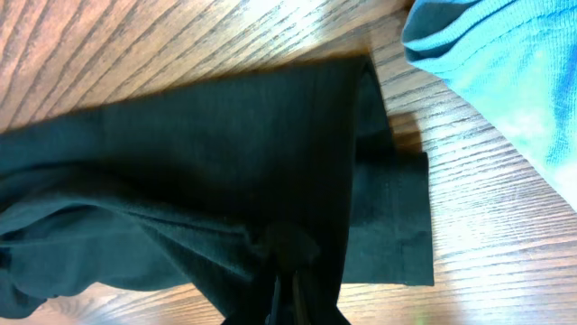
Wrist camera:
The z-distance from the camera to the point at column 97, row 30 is 15.3 cm.
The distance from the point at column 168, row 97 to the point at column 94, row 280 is 24.7 cm.
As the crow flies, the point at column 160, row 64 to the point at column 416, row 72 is 13.0 cm.
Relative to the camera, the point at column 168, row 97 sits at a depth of 16.9 cm.
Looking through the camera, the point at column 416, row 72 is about 13.1 cm away.
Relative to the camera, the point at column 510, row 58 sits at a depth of 10.1 cm.
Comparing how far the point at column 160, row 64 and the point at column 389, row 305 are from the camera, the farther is the point at column 389, row 305.
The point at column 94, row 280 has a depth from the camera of 30.3 cm.
